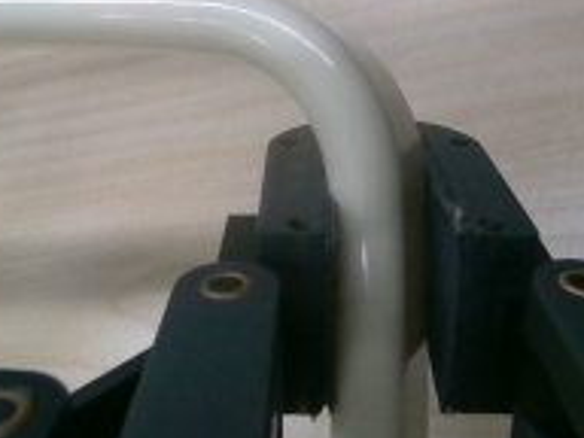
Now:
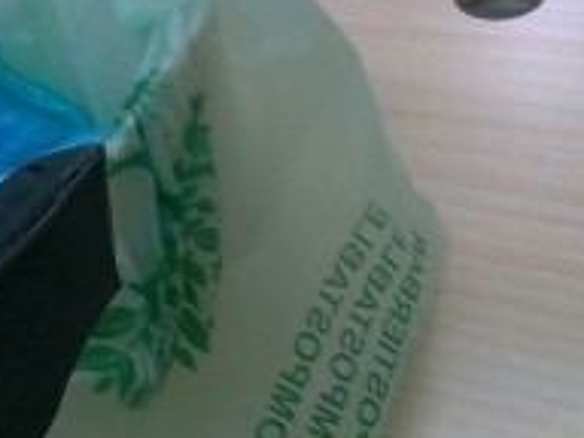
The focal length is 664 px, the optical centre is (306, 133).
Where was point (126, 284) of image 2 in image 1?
out of view
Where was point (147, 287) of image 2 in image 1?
out of view
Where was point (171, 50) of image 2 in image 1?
out of view
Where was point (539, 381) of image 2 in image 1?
out of view
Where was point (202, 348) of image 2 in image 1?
out of view
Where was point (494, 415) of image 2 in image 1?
out of view
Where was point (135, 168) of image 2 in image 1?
out of view
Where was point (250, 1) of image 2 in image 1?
out of view
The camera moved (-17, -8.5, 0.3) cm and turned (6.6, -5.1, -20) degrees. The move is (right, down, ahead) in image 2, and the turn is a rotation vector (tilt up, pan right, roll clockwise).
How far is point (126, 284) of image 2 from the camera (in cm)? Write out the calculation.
Match in image 1: out of view, so can't triangulate
Depth ≈ 11.7 cm
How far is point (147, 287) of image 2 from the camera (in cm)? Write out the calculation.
Match in image 1: out of view, so can't triangulate
Depth ≈ 12.8 cm
